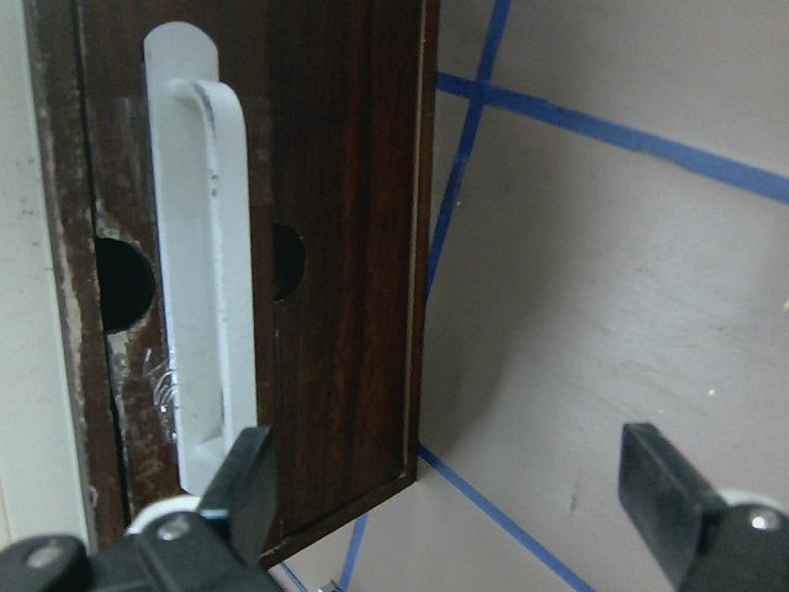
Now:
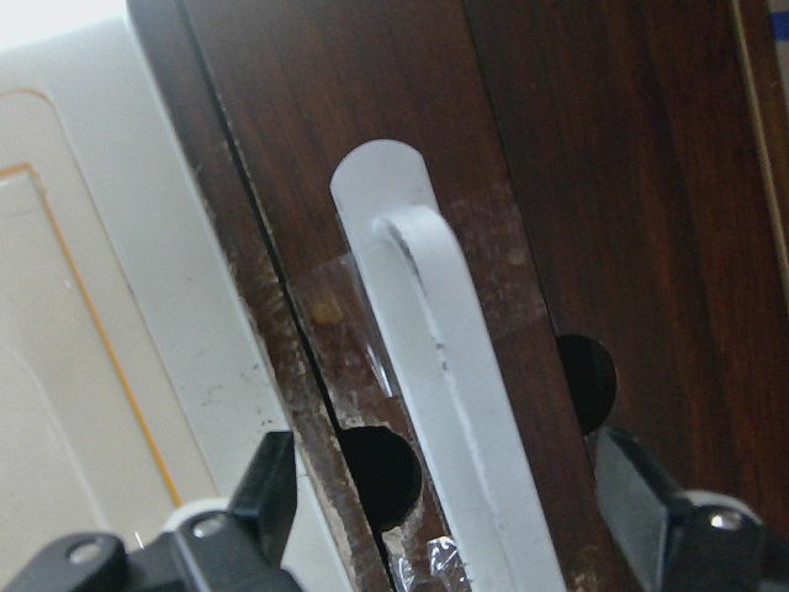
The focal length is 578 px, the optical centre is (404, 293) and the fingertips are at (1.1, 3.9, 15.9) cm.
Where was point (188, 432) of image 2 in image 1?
out of view
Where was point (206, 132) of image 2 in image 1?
out of view
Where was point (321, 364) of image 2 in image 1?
[97, 176]
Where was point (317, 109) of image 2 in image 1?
out of view
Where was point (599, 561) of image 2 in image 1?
[266, 395]
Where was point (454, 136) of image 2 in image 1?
[241, 50]
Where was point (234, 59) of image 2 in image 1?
out of view
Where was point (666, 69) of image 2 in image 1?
[377, 74]
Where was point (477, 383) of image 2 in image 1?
[234, 211]
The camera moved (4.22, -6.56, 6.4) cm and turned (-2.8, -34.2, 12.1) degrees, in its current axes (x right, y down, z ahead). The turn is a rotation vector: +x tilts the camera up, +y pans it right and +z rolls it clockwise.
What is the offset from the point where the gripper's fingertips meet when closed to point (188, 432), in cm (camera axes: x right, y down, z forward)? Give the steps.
Match in image 1: out of view, so can't triangulate
Depth by eye ≈ 17.5 cm
Right of the camera = (x - centre x) × depth / focal length = (188 - 404) × 17.5 / 578 = -6.5 cm
Down from the camera = (y - centre y) × depth / focal length = (432 - 293) × 17.5 / 578 = 4.2 cm
From the fingertips = (right, down, depth) - fingertips = (-6.5, 4.2, 17.5) - (1.1, 3.9, 15.9) = (-7.6, 0.3, 1.6) cm
Would closing now pinch that exact spot? no
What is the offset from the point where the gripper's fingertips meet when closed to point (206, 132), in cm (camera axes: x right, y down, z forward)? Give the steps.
Match in image 1: out of view, so can't triangulate
Depth by eye ≈ 16.1 cm
Right of the camera = (x - centre x) × depth / focal length = (206 - 404) × 16.1 / 578 = -5.5 cm
Down from the camera = (y - centre y) × depth / focal length = (132 - 293) × 16.1 / 578 = -4.5 cm
From the fingertips = (right, down, depth) - fingertips = (-5.5, -4.5, 16.1) - (1.1, 3.9, 15.9) = (-6.6, -8.4, 0.2) cm
Would closing now pinch that exact spot? no
